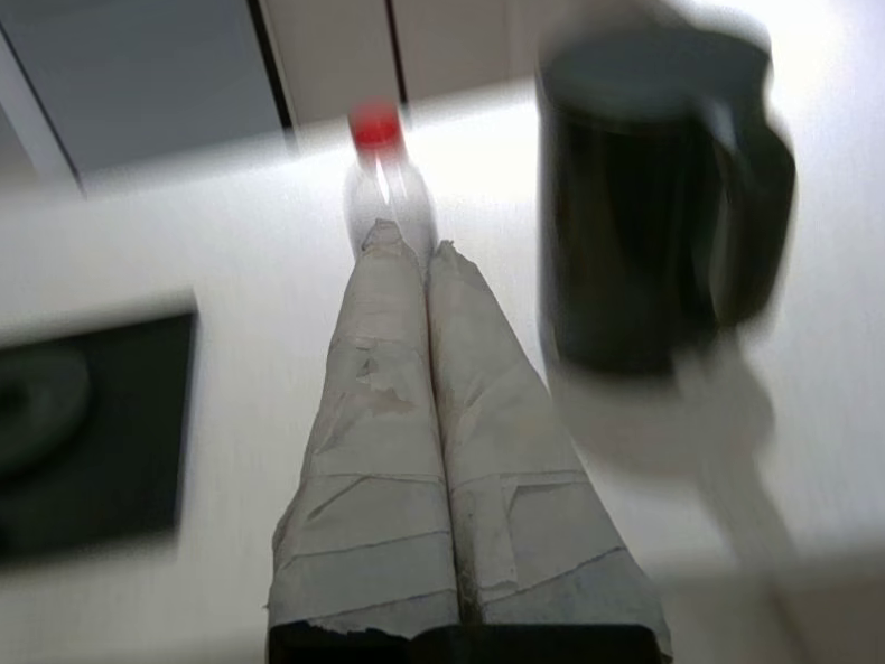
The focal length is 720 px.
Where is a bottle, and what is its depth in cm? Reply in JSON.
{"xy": [388, 194], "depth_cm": 45.2}
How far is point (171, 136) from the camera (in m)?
2.022
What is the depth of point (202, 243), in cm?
73.0
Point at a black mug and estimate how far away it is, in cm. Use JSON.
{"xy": [667, 164], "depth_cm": 38.0}
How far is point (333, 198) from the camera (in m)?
0.748
